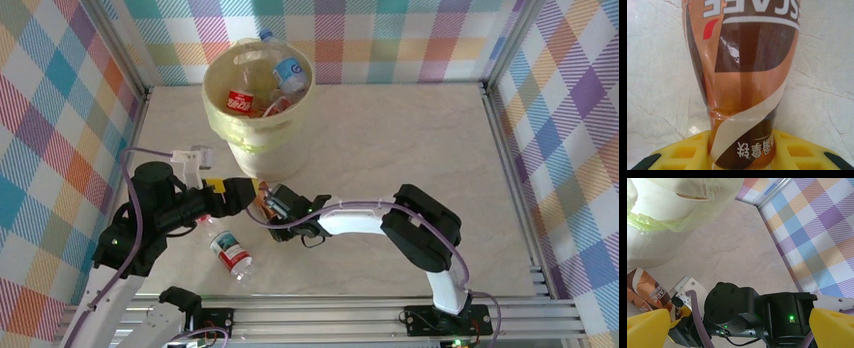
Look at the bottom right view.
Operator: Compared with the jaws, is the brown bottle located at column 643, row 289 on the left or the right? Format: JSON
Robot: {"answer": "left"}
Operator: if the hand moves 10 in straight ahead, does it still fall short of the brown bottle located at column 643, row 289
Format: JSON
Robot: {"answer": false}
